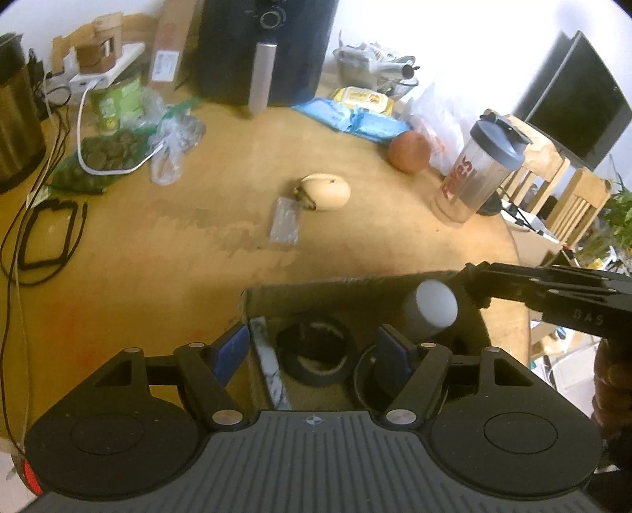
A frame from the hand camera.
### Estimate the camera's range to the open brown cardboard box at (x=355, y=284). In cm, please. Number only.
26.4

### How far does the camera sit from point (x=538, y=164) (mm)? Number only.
641

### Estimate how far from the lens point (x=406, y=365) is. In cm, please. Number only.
10.2

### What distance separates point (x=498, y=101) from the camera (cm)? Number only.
90.8

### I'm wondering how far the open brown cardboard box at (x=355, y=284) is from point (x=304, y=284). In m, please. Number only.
0.050

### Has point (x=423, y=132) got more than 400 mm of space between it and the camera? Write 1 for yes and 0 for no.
1

